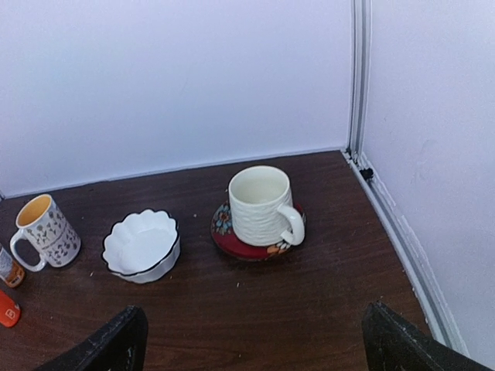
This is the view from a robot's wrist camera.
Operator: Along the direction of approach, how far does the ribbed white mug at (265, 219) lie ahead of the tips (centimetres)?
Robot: 25.2cm
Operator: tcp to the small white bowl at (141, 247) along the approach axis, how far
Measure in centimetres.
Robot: 27.6cm
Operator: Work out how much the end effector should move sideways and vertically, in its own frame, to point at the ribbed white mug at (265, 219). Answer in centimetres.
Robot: 1.8cm right / 10.6cm down
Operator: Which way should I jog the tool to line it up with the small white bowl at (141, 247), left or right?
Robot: Left
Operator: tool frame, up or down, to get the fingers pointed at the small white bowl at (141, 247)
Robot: Down
